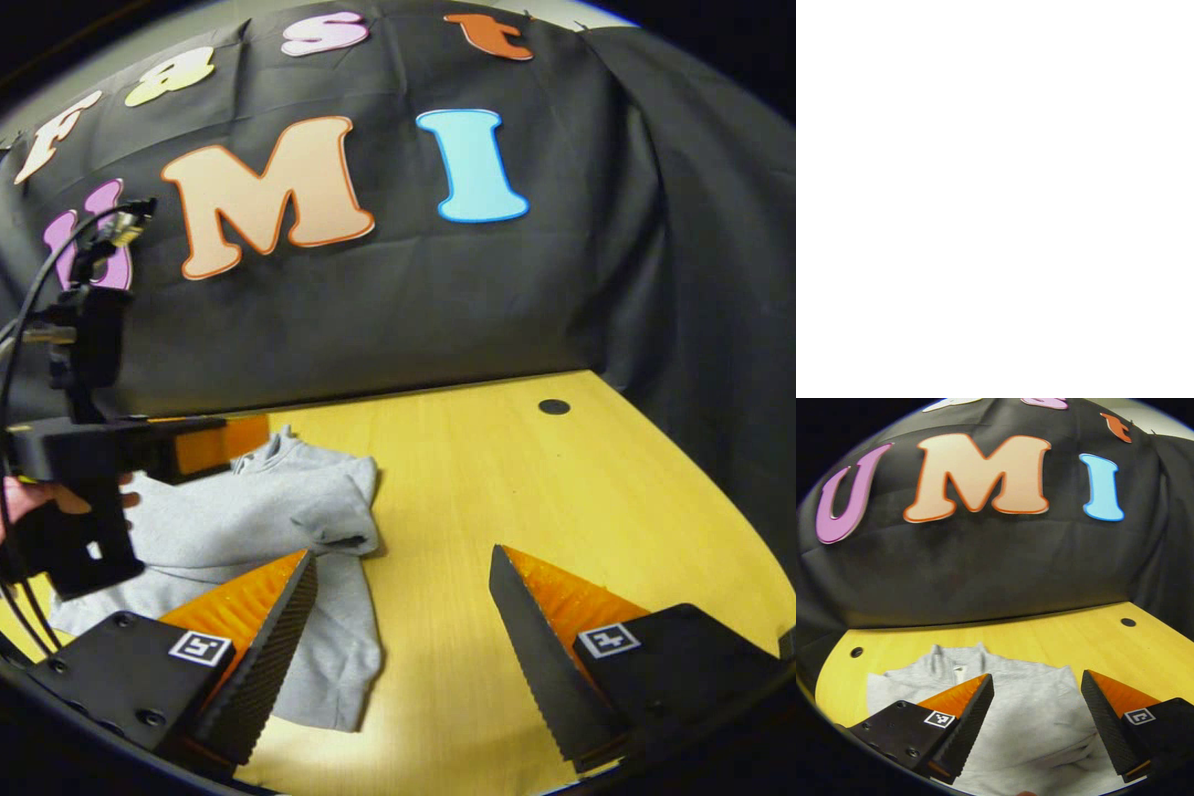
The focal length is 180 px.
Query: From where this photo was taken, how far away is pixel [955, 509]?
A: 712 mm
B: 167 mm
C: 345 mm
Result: C: 345 mm
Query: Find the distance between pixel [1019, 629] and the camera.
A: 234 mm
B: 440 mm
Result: B: 440 mm
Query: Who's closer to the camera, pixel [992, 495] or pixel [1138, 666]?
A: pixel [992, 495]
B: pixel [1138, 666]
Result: B: pixel [1138, 666]
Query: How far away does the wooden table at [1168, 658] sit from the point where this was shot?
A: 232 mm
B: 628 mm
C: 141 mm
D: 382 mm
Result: A: 232 mm
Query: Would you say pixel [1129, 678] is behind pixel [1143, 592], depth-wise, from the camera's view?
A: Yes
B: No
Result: B: No
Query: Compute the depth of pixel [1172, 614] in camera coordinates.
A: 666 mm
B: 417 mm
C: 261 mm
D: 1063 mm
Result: B: 417 mm
